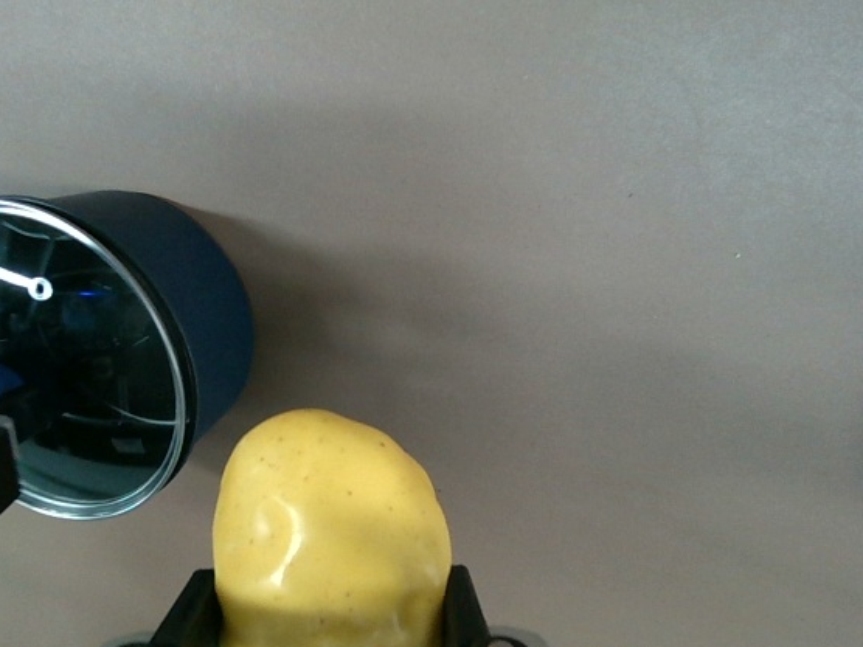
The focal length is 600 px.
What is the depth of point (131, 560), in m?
0.466
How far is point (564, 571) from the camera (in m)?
0.372
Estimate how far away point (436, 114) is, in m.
0.292
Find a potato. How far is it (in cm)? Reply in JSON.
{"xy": [328, 567], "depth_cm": 12.6}
